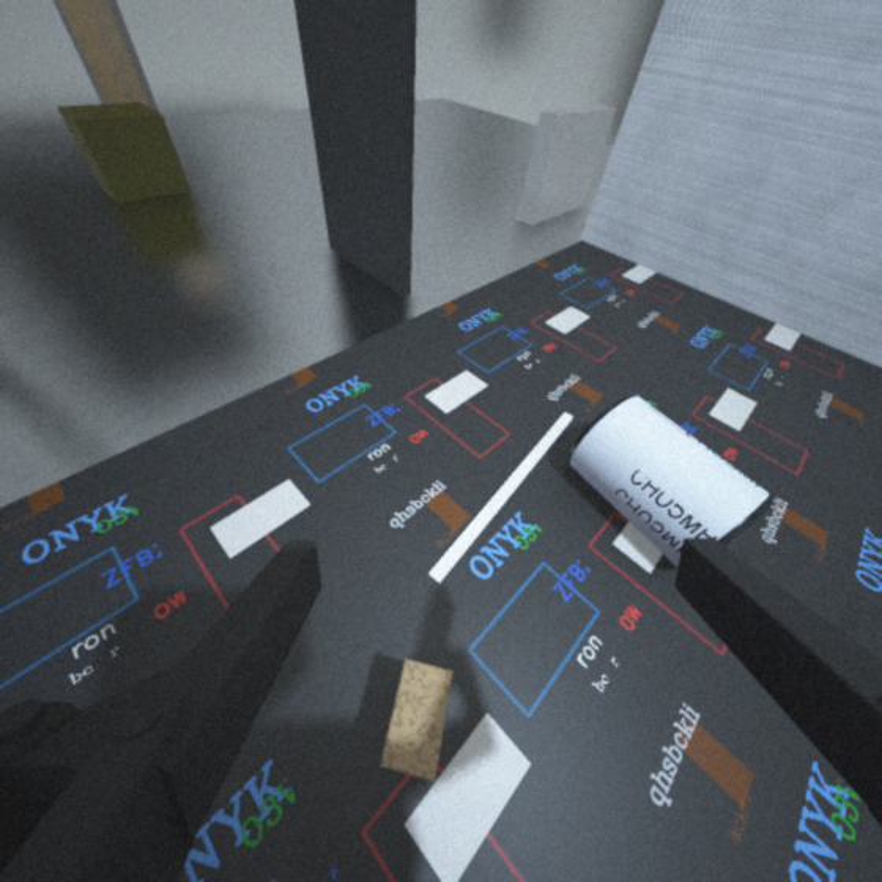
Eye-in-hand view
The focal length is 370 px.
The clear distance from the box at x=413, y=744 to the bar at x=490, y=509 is 5.6 cm.
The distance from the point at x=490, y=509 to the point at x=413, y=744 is 16.0 cm.
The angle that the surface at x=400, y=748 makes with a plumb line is 90°.
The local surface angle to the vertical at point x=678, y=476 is 57°.
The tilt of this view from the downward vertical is 40°.
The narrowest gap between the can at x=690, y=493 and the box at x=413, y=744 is 16.5 cm.
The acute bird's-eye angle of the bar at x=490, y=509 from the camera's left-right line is 51°.
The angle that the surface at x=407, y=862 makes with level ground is 0°.
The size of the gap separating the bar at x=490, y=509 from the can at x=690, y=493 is 2.3 cm.
